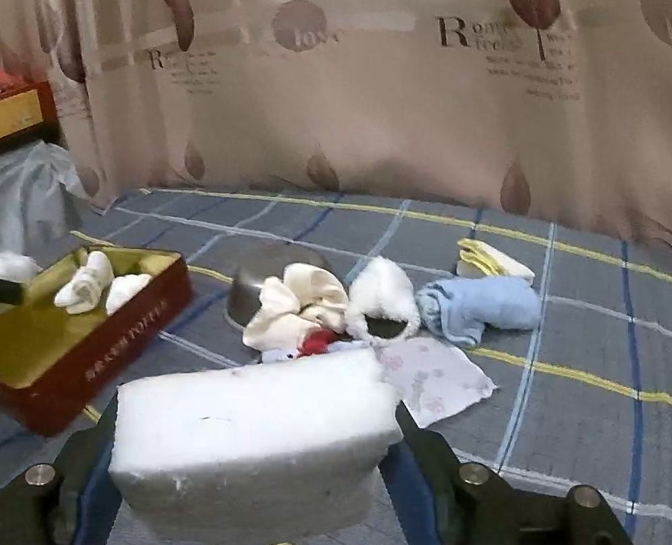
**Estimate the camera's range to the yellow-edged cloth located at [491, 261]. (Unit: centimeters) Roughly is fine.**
39 cm.

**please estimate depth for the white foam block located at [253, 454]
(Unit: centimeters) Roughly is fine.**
9 cm.

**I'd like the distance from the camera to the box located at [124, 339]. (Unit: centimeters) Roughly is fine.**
33 cm.

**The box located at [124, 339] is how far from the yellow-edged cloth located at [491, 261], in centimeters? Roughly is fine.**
35 cm.

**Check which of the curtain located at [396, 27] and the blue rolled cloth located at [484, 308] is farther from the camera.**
The curtain.

